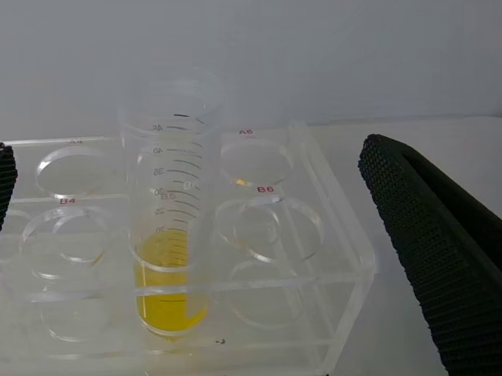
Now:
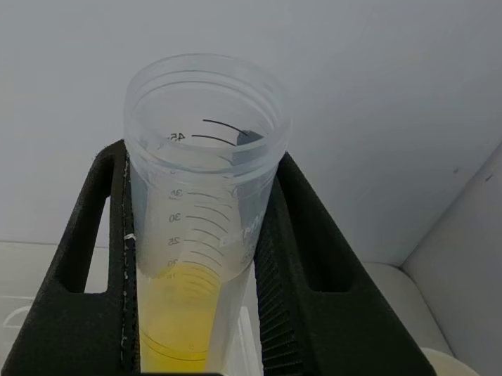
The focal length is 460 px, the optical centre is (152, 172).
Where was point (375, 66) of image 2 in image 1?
out of view
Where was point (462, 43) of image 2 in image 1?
out of view
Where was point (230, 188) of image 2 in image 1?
moved
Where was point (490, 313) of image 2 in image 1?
out of view
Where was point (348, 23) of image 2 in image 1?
out of view
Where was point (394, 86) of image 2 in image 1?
out of view
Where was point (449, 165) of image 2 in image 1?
out of view
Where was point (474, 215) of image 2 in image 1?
out of view
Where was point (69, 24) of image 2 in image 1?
out of view
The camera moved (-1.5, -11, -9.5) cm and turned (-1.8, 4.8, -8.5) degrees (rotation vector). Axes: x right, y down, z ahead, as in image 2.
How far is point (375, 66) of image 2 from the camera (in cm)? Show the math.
Match in image 1: out of view, so can't triangulate
Estimated depth ~ 29.4 cm
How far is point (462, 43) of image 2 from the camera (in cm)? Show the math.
Match in image 1: out of view, so can't triangulate
Estimated depth ~ 28.5 cm
